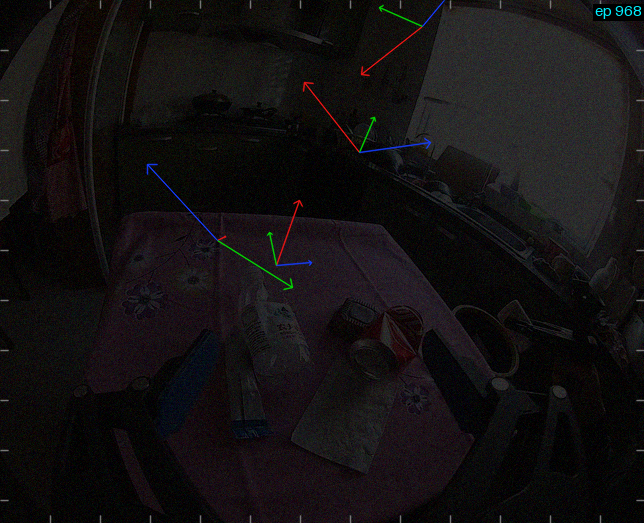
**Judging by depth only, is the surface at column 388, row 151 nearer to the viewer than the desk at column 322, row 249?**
no

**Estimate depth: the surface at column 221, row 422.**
approx. 194 mm

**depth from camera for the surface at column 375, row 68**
approx. 1538 mm

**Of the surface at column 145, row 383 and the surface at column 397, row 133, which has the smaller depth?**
the surface at column 145, row 383

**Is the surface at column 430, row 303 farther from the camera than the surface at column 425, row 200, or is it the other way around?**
the surface at column 425, row 200

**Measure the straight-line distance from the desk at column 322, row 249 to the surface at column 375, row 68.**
approx. 1946 mm

